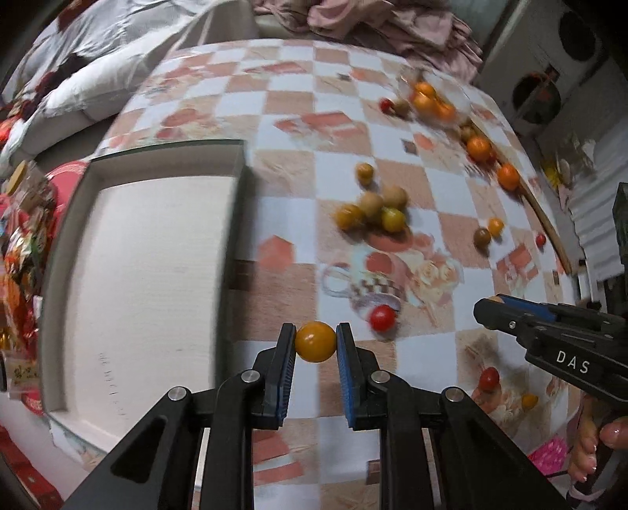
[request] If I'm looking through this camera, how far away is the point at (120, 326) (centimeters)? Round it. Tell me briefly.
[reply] The estimated depth of the point at (120, 326) from the camera is 16 cm.
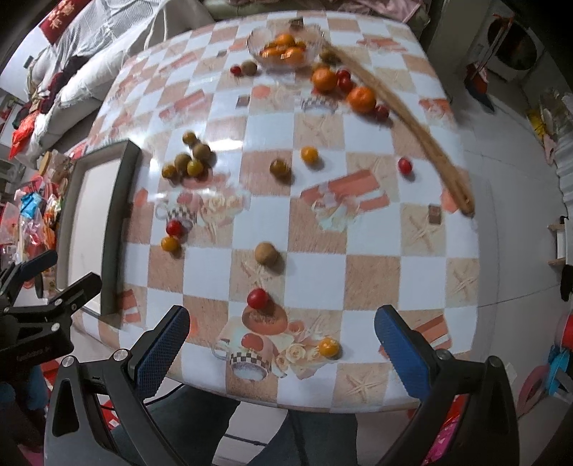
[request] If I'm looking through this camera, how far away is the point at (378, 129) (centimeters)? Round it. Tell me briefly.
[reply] The estimated depth of the point at (378, 129) from the camera is 25 cm.
